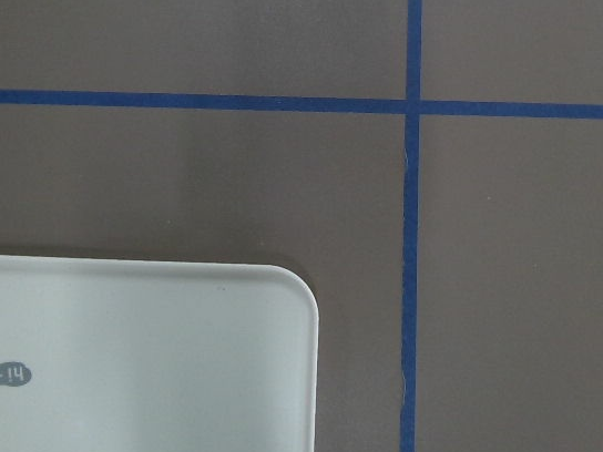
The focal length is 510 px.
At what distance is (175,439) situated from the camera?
1.130 ft

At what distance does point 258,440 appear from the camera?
13.55 inches

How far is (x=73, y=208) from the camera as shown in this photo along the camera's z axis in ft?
1.149

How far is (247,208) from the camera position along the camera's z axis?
1.151 ft

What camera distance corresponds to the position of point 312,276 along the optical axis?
1.147ft

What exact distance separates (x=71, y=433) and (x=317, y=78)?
29.2 centimetres

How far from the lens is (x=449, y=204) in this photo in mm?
351

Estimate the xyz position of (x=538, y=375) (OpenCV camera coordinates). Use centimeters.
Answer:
(16.0, 10.1, 34.9)

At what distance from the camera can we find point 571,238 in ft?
1.150

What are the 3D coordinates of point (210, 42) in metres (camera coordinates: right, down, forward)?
(-0.064, -0.128, 0.352)

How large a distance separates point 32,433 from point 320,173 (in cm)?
26.0

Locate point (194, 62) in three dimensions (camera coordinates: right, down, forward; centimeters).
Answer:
(-7.4, -11.4, 35.2)

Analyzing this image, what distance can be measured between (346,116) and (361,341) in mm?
154

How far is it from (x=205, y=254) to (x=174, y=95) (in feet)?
0.367

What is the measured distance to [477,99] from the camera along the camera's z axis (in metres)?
0.352

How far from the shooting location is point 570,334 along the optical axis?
1.147ft

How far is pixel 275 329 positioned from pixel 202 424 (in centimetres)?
7.9

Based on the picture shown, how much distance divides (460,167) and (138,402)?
10.62 inches
